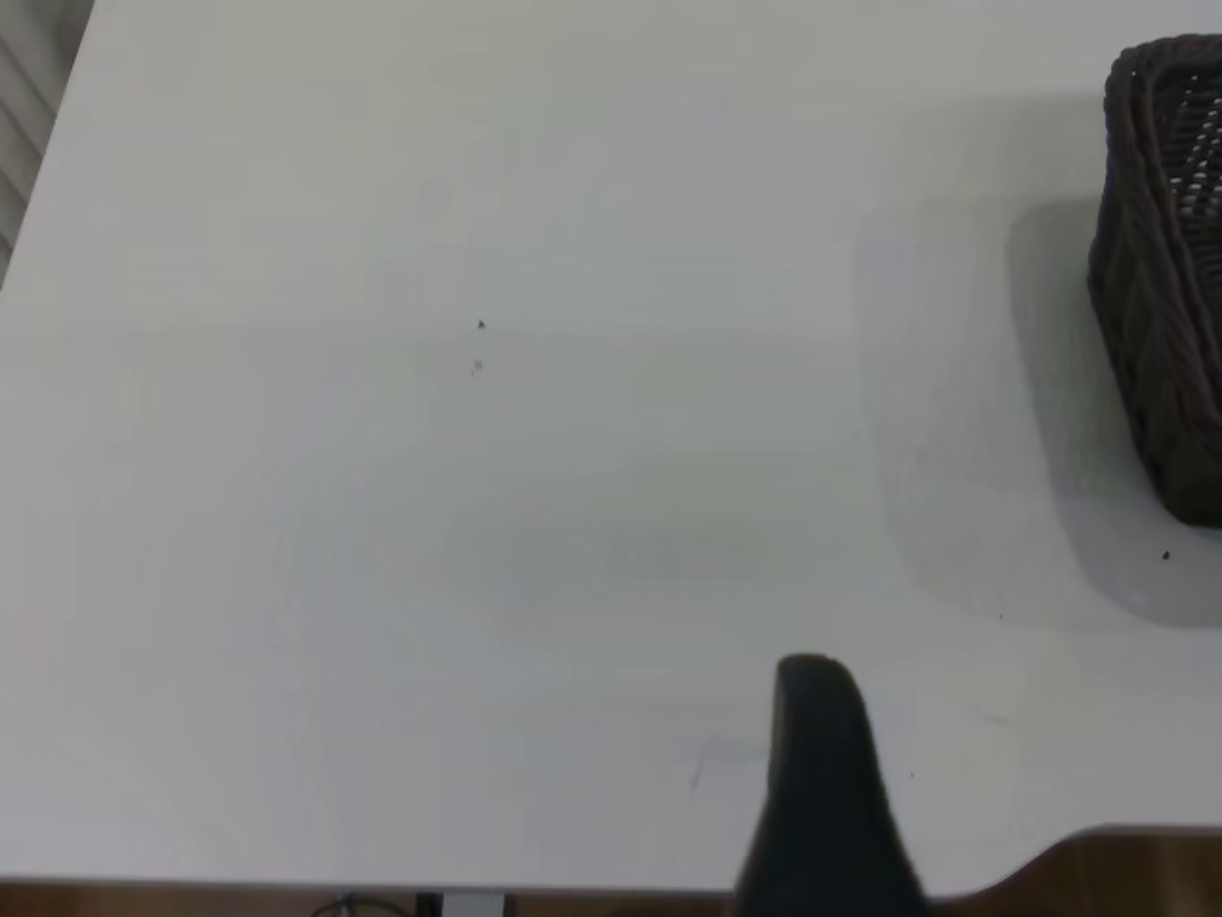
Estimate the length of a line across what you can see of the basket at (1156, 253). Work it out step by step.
Physical size ≈ 16.7 cm
Edge pixels: (1155, 42), (1155, 486)
Apparent size = 486 - 42 = 444 px
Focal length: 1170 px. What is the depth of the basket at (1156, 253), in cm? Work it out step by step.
Distance from the camera = focal length * physical size / apparent size = 1170 * 16.7 / 444 = 44.0 cm
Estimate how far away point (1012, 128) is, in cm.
55.8
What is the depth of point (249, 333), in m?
0.515
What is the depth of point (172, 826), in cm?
41.7
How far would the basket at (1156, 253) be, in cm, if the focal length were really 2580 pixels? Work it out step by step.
Distance from the camera = focal length * physical size / apparent size = 2580 * 16.7 / 444 = 97.0 cm
